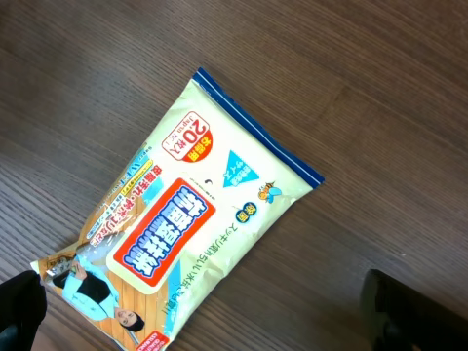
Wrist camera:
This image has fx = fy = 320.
- left/right shift for the packet at x=210, y=181: Right 0.007 m
- the packet at x=210, y=181 distance along gripper axis: 0.159 m
